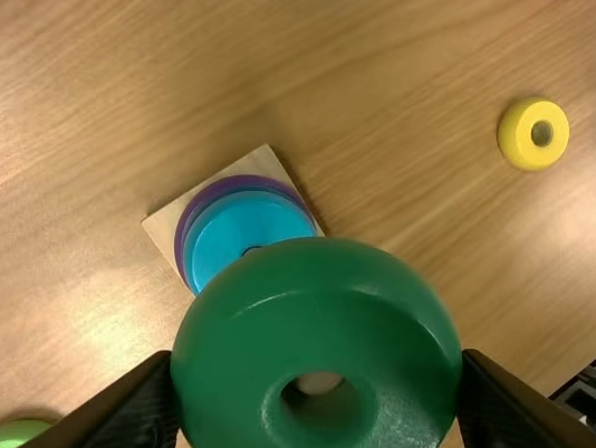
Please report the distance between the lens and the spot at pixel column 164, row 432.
Roughly 0.07 metres
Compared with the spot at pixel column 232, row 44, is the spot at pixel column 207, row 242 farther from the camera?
Nope
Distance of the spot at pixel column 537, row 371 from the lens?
Roughly 0.34 metres
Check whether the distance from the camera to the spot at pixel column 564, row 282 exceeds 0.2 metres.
Yep
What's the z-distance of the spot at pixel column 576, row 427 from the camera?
Roughly 0.06 metres
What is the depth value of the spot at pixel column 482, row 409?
Roughly 0.07 metres
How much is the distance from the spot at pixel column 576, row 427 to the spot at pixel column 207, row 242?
Roughly 0.16 metres
